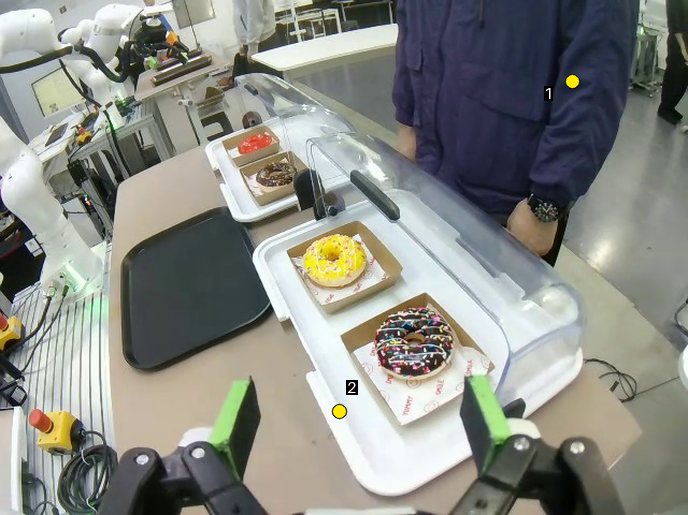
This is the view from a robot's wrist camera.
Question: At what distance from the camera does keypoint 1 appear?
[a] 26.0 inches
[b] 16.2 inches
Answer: [b]

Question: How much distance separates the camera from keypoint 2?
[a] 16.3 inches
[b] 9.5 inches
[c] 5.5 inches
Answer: [a]

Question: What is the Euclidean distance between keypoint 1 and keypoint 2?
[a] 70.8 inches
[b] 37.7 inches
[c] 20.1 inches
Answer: [c]

